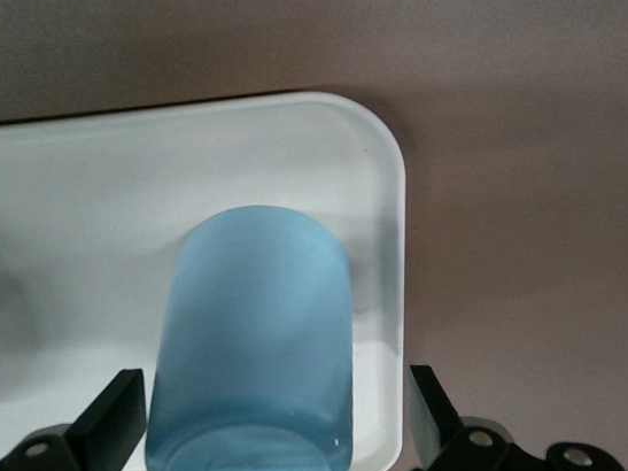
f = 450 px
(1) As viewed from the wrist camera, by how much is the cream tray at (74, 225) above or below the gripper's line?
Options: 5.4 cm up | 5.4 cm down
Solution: 5.4 cm up
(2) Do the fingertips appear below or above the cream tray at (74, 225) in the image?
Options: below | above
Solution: below
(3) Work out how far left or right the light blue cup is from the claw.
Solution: 0.5 cm to the left
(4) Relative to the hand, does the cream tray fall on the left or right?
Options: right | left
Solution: left
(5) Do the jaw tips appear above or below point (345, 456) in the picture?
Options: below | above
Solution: above
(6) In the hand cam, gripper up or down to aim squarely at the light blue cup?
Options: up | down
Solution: up
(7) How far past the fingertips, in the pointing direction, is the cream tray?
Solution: 1.4 cm
